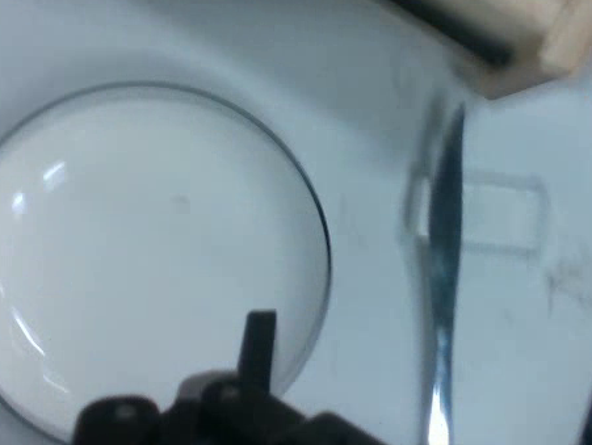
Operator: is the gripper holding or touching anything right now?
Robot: it doesn't look like it's holding anything, though it's hard to tell if it's touching what's below it.
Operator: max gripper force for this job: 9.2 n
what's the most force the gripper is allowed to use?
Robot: the gripper can use up to 9.2 n.
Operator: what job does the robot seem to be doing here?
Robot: it might be setting or clearing a table, but one photo isn't enough to be sure.
Operator: What's the 3D distance the black-rimmed plate @ column 93, row 259 to the spot at column 551, row 366? Tell me briefly.
Robot: Straight line: 0.243 m.
Operator: How far does the black-rimmed plate @ column 93, row 259 lie from the point of view of this shot? Answer in a sentence.
Robot: It's about 0.400 m away.
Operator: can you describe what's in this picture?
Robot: a dark gripper reaches in at the bottom over a round, shiny plate on a white surface, with a metal knife to the right and part of a wooden object at the top right.
